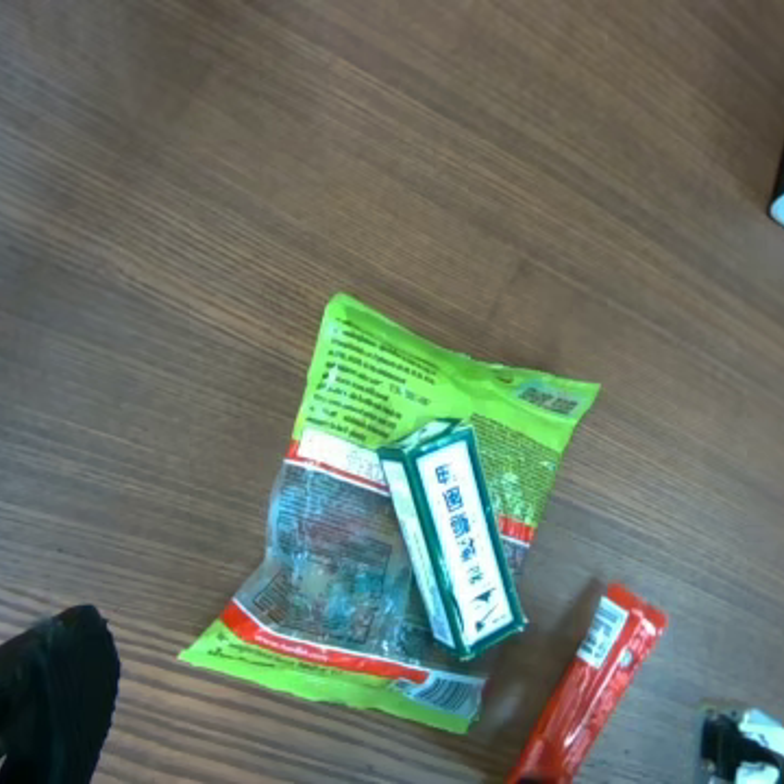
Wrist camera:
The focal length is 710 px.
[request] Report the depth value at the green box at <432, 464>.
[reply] about 11.2 in
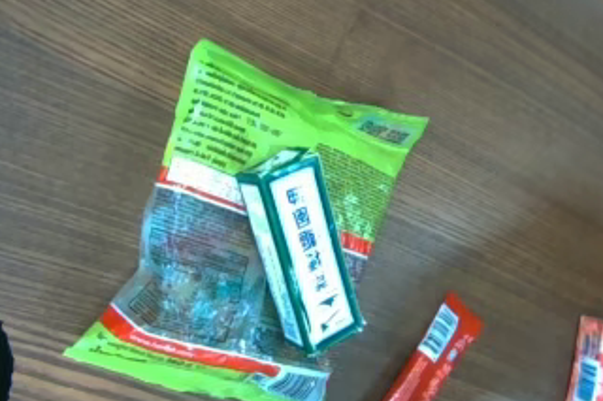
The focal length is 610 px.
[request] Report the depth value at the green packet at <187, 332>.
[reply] about 11.1 in
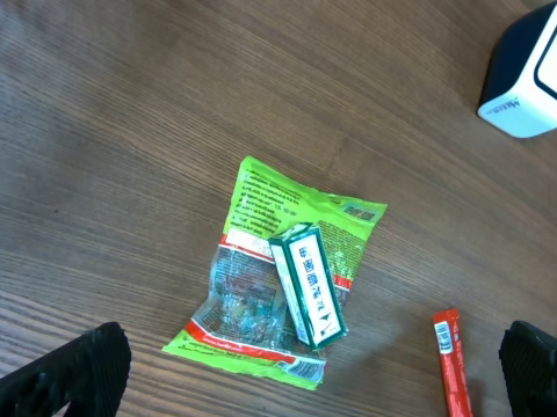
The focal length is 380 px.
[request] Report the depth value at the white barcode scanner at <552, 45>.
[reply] about 14.6 in
